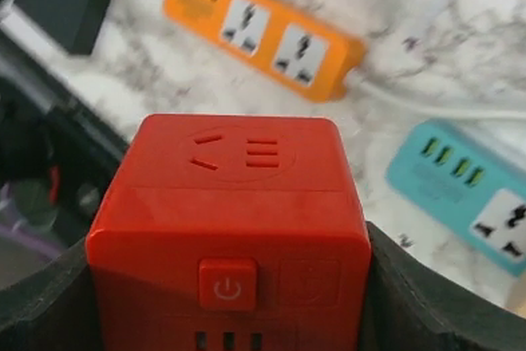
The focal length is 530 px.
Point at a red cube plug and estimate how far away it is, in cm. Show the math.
Location: (229, 249)
Endpoints: (89, 264), (366, 271)
Apparent size = sqrt((366 - 89)**2 + (271 - 264)**2) = 277 px
Real size ~ 5.6 cm
Depth = focal length * real size / apparent size = 530 * 5.6 / 277 = 10.7 cm
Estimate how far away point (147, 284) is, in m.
0.11
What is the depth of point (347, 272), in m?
0.11
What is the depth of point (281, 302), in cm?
10.9
